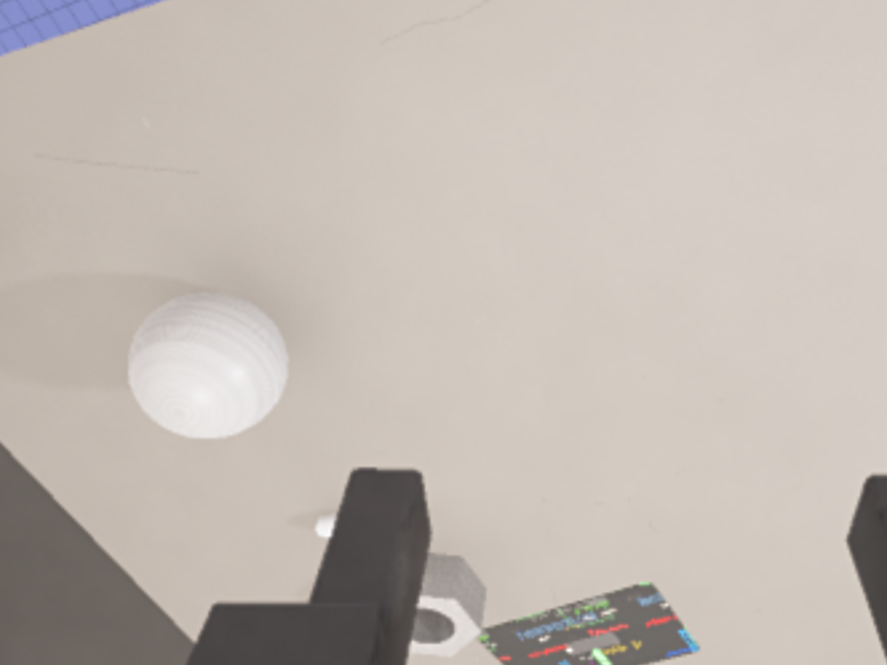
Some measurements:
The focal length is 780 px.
- what is distance of the spot at pixel (738, 321) to the camera
A: 36.4 cm
B: 23.9 cm
- B
- Work out how far the gripper fingertips are from the card @ (589, 639).
A: 13.9 cm
B: 41.1 cm
C: 23.9 cm
- C
- Camera view: the ball @ (207, 364) left or right of the gripper?
A: right
B: left
- B
